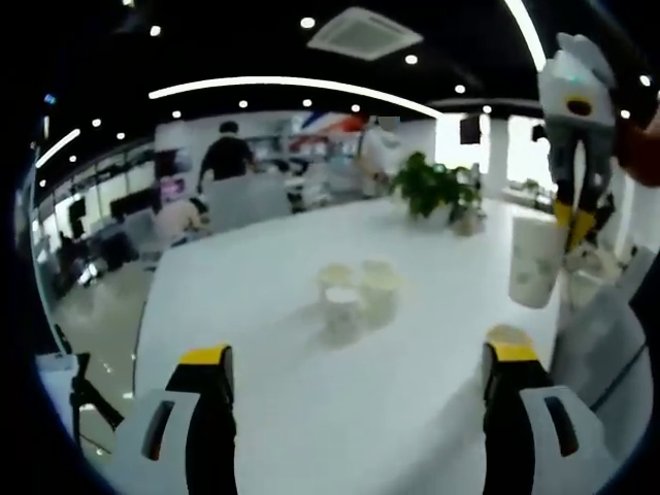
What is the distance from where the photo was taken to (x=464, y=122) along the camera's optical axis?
182.9 centimetres

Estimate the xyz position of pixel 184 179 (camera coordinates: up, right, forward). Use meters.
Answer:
(0.971, -2.204, 2.151)

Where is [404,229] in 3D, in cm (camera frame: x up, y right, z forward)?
(10.0, 22.0, 88.7)

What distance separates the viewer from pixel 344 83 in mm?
3725

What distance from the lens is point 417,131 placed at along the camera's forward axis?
5.56 m

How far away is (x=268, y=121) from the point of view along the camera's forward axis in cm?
416.7

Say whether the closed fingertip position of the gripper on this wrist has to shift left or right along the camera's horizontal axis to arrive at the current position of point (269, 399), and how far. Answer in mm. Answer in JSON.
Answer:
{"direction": "left", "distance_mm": 110}

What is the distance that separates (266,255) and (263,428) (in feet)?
1.84

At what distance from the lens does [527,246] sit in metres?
0.16

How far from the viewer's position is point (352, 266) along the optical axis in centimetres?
60.1

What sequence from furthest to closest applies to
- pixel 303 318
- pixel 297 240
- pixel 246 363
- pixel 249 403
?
pixel 297 240
pixel 303 318
pixel 246 363
pixel 249 403

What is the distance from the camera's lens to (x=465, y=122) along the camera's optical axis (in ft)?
5.92

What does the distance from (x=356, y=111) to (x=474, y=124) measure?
4.74 meters

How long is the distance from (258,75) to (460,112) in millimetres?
4851

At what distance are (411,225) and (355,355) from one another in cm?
73.0

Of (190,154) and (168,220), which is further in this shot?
(190,154)

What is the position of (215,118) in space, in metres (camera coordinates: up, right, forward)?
(2.938, -2.956, 3.397)

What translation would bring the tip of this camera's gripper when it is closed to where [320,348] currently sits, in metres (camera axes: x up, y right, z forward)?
(-0.105, -0.049, 0.212)

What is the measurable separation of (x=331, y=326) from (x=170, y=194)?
2.97 m

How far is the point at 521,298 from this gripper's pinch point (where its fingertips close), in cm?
18.2

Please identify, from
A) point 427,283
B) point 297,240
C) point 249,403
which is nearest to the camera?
point 249,403

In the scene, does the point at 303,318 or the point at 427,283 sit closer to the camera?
the point at 303,318

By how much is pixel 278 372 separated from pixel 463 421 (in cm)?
27.2

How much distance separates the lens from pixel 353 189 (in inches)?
118.49

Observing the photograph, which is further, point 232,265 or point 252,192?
point 252,192

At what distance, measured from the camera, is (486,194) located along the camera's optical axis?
15.166 feet

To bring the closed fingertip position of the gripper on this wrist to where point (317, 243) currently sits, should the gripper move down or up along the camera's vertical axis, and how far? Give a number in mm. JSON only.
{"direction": "up", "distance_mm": 85}
